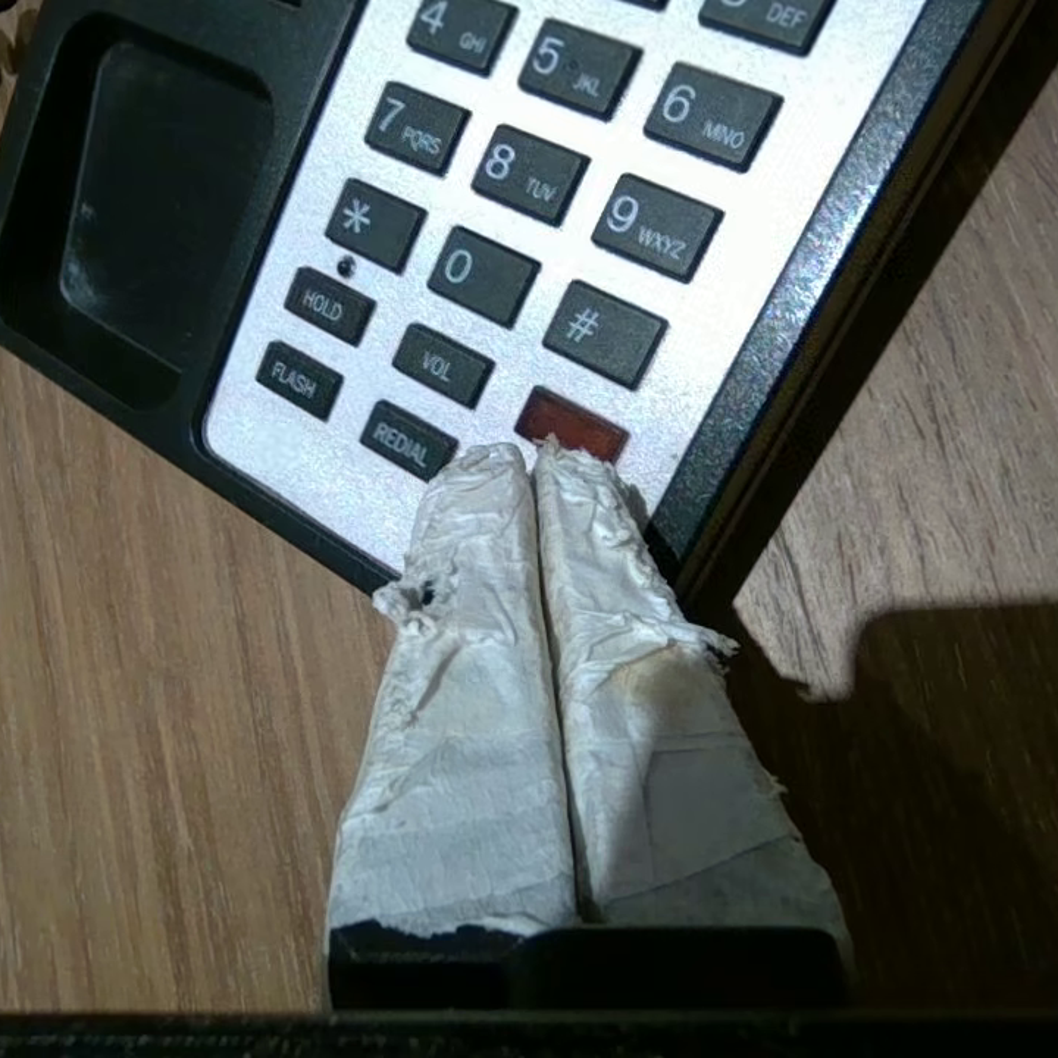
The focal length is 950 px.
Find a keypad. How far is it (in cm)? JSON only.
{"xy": [531, 171], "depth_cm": 12.9}
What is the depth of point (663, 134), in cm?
12.1
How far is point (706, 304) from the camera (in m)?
0.121
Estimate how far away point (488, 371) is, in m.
0.134
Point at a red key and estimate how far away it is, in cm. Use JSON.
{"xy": [556, 416], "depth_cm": 13.0}
